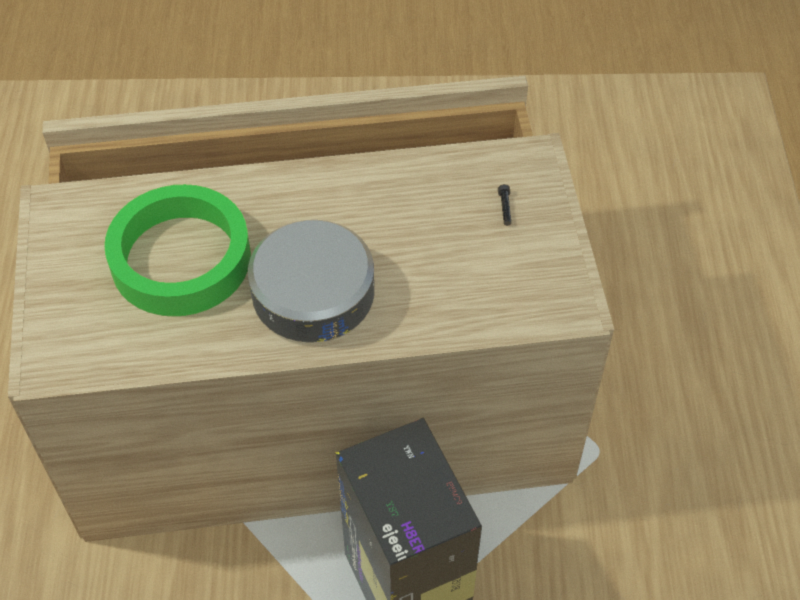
<question>How far does the camera sit from the box seen at (407, 518)? Tell me briefly.</question>
<answer>Somewhere near 80.6cm.</answer>
<question>Please give distance of the bolt seen at (505, 203) from the can seen at (311, 281). Tell me briefly.</question>
<answer>Straight line: 16.5cm.</answer>
<question>Any idea how far the spot at pixel (681, 516) is from the spot at pixel (342, 52)? Answer in a sentence.</question>
<answer>I'd say 184.0cm.</answer>
<question>Which would the camera see as farther away: the spot at pixel (681, 516) or the can seen at (311, 281)? Answer in a sentence.</question>
<answer>The spot at pixel (681, 516) is farther.</answer>
<question>Can you tell how far the bolt seen at (505, 203) is from the camera? Tell me briefly.</question>
<answer>Somewhere near 88.8cm.</answer>
<question>Can you measure the spot at pixel (174, 454) to the box seen at (407, 518)? Tell me briefly.</question>
<answer>~18.9cm</answer>
